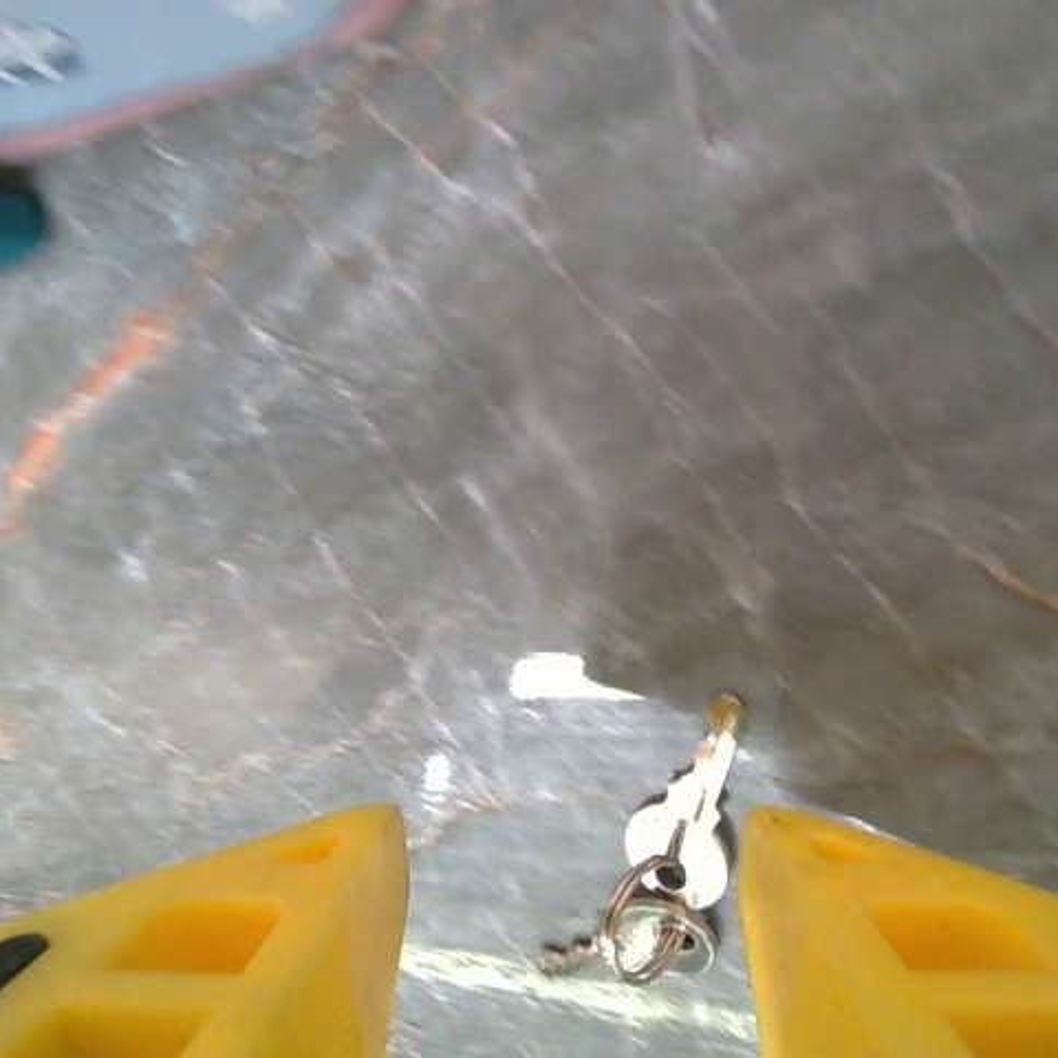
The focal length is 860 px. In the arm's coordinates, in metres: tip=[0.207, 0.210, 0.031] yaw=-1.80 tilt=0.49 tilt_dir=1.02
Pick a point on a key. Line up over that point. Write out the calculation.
Key: pixel (688, 825)
Where the gripper would land: (639, 760)
Offset right in the picture ≈ 0.007 m
Offset up in the picture ≈ -0.008 m
Picture right, in the arm's axes = (cos(yaw), sin(yaw)) = (cos(-1.80), sin(-1.80)) = (-0.227, -0.974)
Picture up, in the arm's axes = (-sin(yaw), cos(yaw)) = (0.974, -0.227)
Move = offset right × picture right + offset up × picture up = 0.007 × (-0.227, -0.974) + (-0.008) × (0.974, -0.227) = (-0.009, -0.005) m
New position = tip + move = (0.207, 0.210) + (-0.009, -0.005) = (0.198, 0.205) m
Length of the move = √((-0.009)² + (-0.005)²) = 0.010 m
Already lined up (within 0.02 m)? 0.010 < 0.02, so yes
